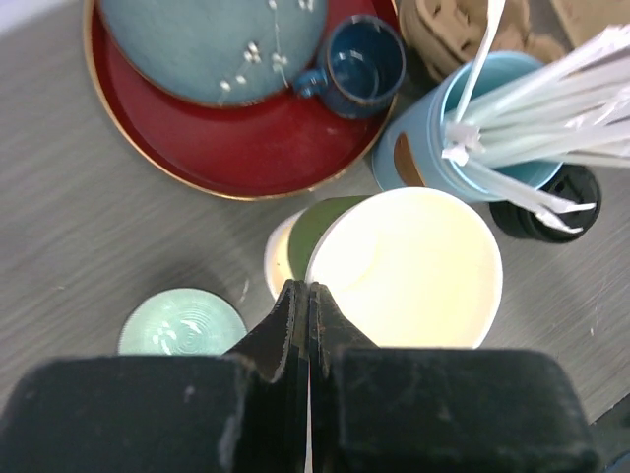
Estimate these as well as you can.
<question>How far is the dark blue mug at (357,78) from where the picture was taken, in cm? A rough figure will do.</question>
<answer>40 centimeters</answer>
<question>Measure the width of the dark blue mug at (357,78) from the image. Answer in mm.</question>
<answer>78 millimeters</answer>
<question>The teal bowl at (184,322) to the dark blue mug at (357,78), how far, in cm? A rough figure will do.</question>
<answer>30 centimeters</answer>
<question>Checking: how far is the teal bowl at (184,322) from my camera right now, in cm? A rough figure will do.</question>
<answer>38 centimeters</answer>
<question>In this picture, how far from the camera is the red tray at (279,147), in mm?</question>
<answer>397 millimeters</answer>
